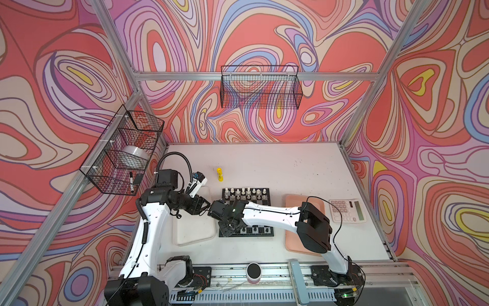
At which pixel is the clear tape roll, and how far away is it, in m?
(140, 152), 0.746 m
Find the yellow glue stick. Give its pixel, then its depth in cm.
(219, 170), 98.5 cm
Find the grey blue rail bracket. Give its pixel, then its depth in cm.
(297, 282), 69.0 cm
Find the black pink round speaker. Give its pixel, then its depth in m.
(253, 270), 0.718 m
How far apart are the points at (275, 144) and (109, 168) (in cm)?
92.5
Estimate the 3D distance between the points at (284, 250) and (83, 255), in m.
0.750
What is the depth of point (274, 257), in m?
0.801
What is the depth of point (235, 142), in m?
1.272
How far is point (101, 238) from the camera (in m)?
0.723
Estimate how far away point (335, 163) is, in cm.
113.9
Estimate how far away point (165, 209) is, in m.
0.508
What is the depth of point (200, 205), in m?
0.683
